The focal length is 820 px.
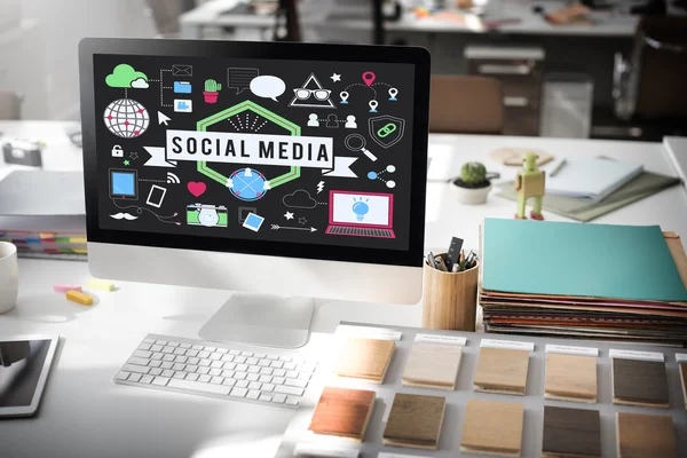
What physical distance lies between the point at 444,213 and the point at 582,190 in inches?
13.9

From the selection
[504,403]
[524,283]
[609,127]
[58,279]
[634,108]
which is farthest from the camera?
[609,127]

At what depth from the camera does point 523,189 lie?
174 centimetres

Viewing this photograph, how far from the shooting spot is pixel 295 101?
1.31m

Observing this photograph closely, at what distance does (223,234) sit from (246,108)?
8.5 inches

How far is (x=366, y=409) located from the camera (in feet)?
3.70

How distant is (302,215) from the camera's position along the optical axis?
1348 millimetres

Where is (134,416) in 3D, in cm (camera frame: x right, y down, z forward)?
(-31, 28, 121)

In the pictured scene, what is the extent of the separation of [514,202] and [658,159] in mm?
571

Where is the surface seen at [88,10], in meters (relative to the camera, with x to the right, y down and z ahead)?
(-1.30, -1.11, 4.18)

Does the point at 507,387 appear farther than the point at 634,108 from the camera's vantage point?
No

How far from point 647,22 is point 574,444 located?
3.74 m

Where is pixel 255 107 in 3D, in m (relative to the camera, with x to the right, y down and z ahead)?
(-0.14, -0.20, 1.32)

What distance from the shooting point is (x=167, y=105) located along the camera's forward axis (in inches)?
53.4

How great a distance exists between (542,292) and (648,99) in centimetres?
341

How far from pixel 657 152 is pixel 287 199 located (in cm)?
145

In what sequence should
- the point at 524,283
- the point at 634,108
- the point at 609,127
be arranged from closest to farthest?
1. the point at 524,283
2. the point at 634,108
3. the point at 609,127

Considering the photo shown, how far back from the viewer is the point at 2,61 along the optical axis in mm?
3137

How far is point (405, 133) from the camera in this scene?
1.28m

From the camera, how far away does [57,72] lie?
3.59 meters

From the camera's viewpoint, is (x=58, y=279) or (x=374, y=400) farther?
(x=58, y=279)

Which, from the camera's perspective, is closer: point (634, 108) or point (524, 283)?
point (524, 283)

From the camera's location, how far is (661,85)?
4348 millimetres
